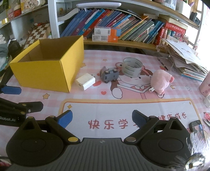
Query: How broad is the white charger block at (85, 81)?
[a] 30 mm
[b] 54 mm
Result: b
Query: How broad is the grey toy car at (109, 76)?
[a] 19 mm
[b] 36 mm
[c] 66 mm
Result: c
